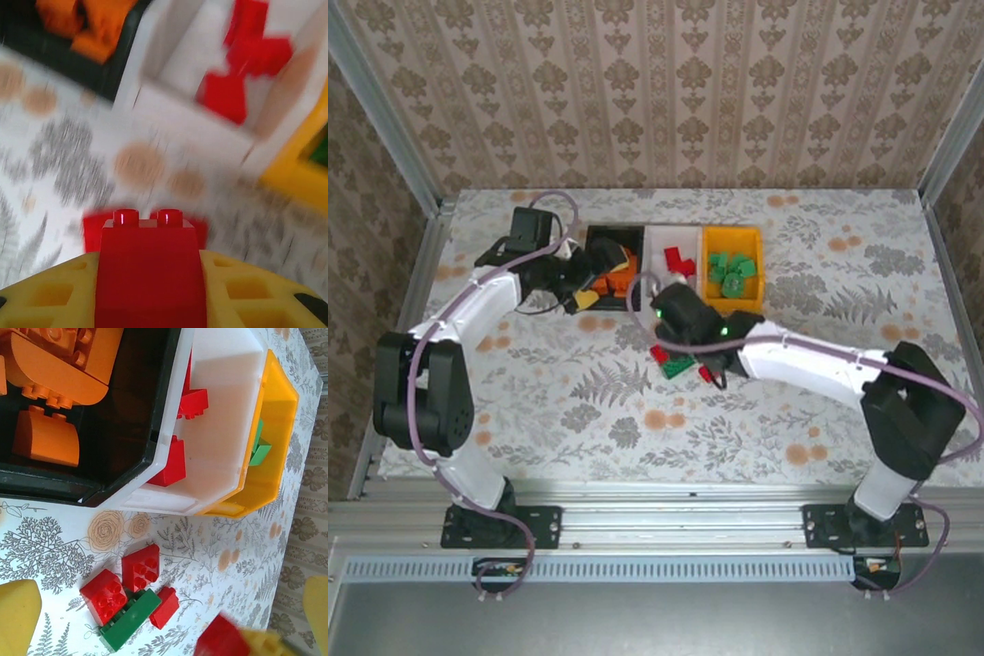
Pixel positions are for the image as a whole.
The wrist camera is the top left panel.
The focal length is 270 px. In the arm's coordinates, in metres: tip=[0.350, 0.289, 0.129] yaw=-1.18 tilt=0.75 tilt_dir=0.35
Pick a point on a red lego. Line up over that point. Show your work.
Red lego: pixel (150, 263)
Spot straight below the gripper: (148, 265)
Offset right in the image ≈ -0.001 m
Offset up in the image ≈ 0.001 m
Image right, in the arm's axes = (cos(yaw), sin(yaw)) = (cos(-1.18), sin(-1.18)) = (0.381, -0.925)
Image up, in the arm's axes = (-sin(yaw), cos(yaw)) = (0.925, 0.381)
Move = offset right * image right + offset up * image up = -0.001 * (0.381, -0.925) + 0.001 * (0.925, 0.381) = (0.001, 0.001) m
Goal = tip + move = (0.350, 0.289) + (0.001, 0.001) = (0.351, 0.290) m
Distance to move = sqrt(0.001^2 + 0.001^2) = 0.001 m
Lined up to begin with (within 0.02 m)? 0.001 < 0.02, so yes
